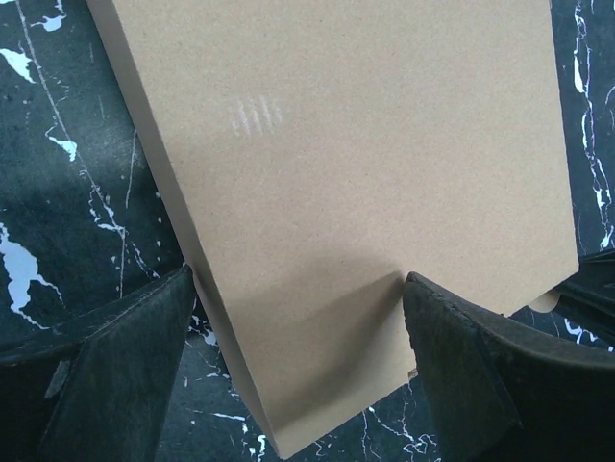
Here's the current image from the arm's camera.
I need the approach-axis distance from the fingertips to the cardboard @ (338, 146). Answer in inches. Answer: Around 1.1 inches forward.
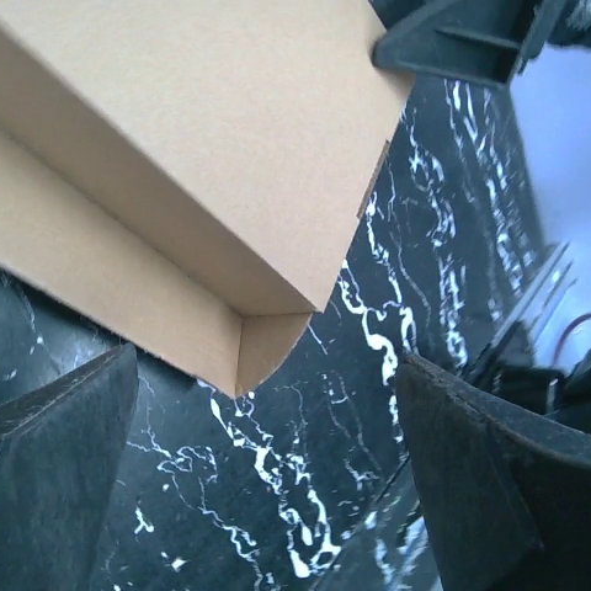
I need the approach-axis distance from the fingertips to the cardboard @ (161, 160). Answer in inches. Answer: Around 3.1 inches forward.
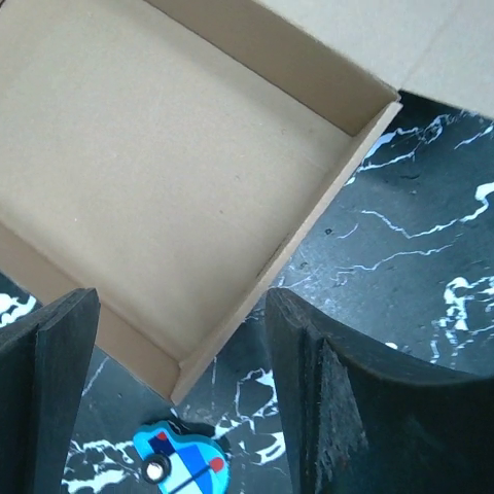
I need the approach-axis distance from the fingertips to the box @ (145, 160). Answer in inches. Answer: Around 5.2 inches forward.
